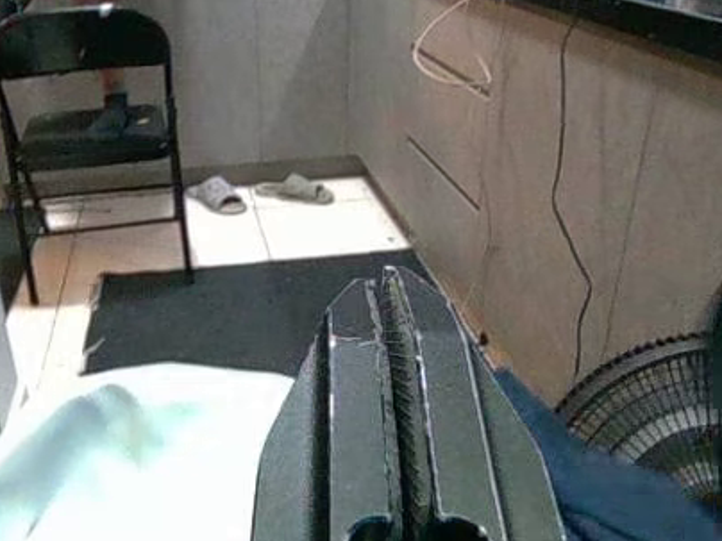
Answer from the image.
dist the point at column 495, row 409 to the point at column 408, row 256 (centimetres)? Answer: About 172.9 centimetres.
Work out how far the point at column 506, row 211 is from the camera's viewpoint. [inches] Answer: About 52.6 inches.
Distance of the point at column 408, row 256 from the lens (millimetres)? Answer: About 1810 millimetres.
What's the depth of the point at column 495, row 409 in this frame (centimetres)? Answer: About 8.4 centimetres.
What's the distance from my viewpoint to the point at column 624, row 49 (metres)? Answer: About 0.996 metres.
